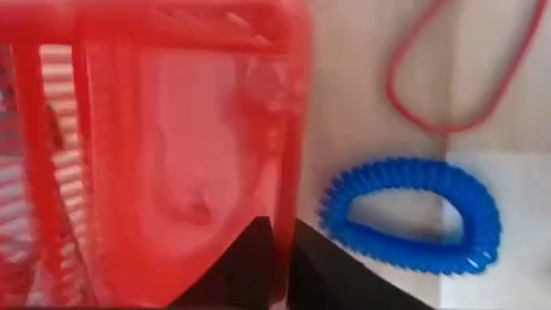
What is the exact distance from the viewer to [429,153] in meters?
0.131

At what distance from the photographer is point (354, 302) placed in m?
0.061

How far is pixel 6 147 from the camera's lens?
129mm

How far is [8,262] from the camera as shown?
0.134 m

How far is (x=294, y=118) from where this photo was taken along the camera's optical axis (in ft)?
0.467

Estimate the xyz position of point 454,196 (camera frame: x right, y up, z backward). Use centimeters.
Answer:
(5.7, -1.4, -12.6)

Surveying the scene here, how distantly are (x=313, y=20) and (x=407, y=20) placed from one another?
29 millimetres

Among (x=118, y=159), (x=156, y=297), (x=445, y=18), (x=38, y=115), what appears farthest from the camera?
(x=156, y=297)

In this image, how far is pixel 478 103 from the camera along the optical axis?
0.120 metres

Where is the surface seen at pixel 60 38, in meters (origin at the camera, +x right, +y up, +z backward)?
(-0.078, 0.043, -0.134)

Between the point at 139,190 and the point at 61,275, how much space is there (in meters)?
0.048

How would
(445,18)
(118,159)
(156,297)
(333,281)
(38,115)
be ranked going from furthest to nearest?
(156,297), (118,159), (38,115), (445,18), (333,281)

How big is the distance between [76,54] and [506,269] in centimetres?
17.5

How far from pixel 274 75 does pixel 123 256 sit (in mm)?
110

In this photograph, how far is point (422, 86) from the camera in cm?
12.4

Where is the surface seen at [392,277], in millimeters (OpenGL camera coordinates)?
(46, -49, -153)

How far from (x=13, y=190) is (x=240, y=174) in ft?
0.280

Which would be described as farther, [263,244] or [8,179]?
[8,179]

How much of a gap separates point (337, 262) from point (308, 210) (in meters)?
0.080

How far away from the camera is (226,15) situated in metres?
0.132

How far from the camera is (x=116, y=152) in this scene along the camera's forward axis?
158mm

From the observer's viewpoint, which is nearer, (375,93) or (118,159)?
(375,93)

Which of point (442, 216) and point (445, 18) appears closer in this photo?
point (445, 18)
